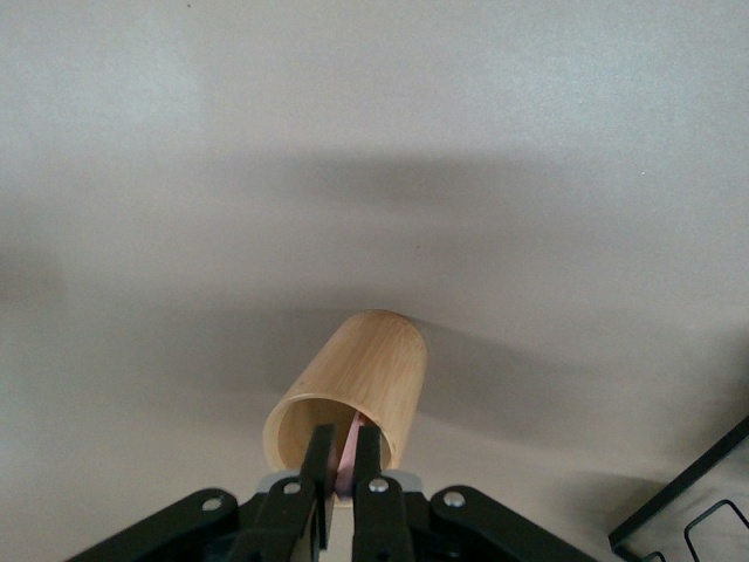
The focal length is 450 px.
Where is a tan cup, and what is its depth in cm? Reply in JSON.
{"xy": [368, 369], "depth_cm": 27.8}
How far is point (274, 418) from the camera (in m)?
0.269
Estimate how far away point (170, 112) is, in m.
0.351
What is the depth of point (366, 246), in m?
0.346
